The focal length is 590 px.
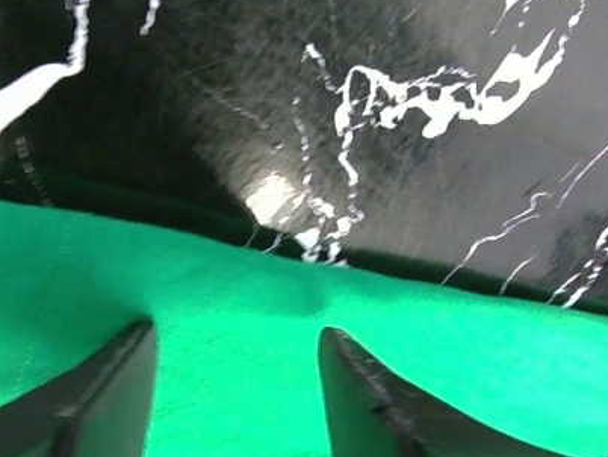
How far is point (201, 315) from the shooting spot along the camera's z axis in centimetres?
14.7

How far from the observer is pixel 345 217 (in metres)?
0.160

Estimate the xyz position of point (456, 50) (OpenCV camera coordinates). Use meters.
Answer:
(0.036, -0.043, 0.149)

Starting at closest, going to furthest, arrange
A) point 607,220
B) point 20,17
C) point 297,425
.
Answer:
point 20,17
point 297,425
point 607,220

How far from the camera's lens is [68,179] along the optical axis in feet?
0.395

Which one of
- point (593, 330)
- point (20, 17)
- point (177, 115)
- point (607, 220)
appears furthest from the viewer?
point (593, 330)

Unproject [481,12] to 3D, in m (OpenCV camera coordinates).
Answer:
(0.042, -0.051, 0.147)

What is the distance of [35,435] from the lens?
7.3 centimetres

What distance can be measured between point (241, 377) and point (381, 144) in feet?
0.244

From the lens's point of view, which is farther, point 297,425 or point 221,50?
point 297,425

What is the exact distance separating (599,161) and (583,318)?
0.219ft

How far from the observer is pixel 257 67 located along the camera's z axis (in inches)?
5.03

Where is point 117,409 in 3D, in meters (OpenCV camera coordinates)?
(-0.033, 0.032, 0.100)

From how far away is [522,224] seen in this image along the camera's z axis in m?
0.194

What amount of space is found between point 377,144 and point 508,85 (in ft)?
0.131

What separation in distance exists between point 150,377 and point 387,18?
9.9 centimetres

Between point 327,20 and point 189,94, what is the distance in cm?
3.4

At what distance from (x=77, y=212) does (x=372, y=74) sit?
74mm

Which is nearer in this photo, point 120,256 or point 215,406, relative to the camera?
point 120,256

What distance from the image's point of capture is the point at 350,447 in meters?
0.108

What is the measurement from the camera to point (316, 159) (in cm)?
14.7

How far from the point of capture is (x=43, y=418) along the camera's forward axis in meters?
0.080

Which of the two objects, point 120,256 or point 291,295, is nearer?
point 120,256
